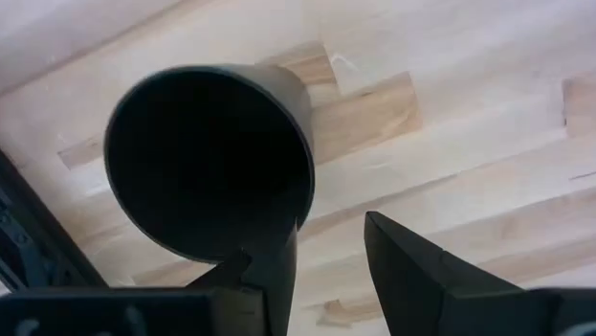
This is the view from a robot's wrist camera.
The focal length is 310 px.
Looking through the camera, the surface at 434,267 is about 65 mm away.
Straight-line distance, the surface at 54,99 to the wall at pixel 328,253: 257 mm.
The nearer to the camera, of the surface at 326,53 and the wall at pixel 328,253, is the surface at 326,53.
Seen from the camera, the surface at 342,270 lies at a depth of 283 mm.
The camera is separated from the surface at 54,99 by 244 mm.
